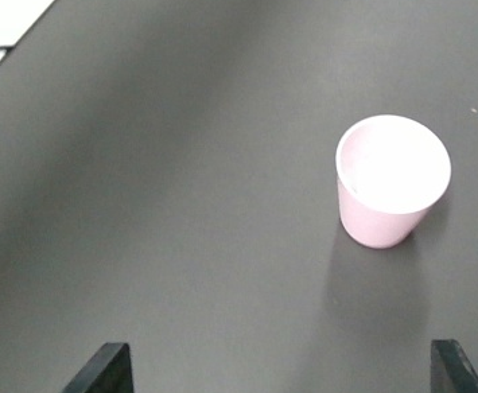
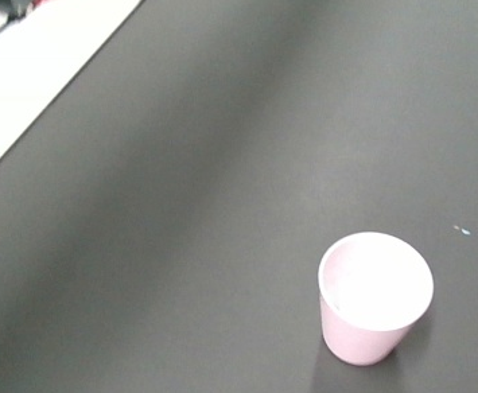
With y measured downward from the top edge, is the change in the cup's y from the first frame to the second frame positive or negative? positive
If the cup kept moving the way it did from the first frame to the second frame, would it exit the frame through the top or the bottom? the bottom
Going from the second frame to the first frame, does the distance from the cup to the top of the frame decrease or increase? decrease
